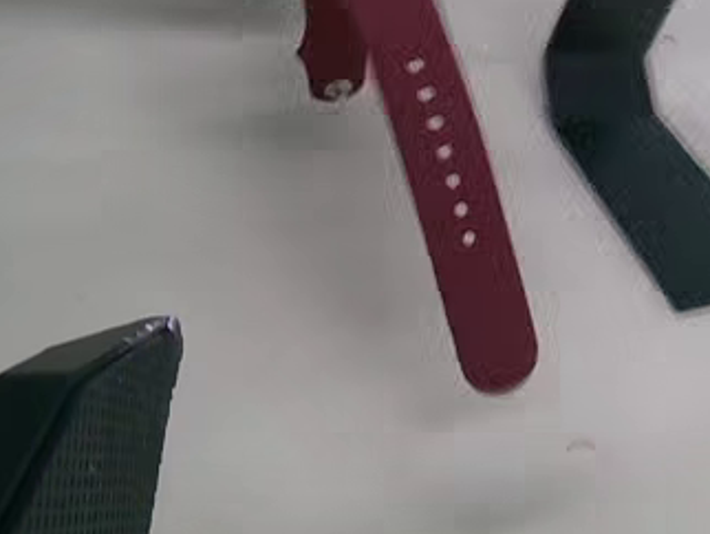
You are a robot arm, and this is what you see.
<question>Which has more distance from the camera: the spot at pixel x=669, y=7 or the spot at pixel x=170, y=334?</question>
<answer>the spot at pixel x=669, y=7</answer>
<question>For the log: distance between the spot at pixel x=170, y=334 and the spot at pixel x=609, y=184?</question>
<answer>25.2 centimetres</answer>
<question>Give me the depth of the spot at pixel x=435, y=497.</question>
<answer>22.5 centimetres</answer>
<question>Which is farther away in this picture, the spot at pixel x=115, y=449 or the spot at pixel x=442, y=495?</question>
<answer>the spot at pixel x=442, y=495</answer>
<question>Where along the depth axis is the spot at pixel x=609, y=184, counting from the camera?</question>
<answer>32.2 centimetres</answer>
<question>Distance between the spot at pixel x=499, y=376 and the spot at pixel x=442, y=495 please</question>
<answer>4.4 centimetres</answer>
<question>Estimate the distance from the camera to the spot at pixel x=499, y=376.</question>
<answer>20.0 centimetres</answer>
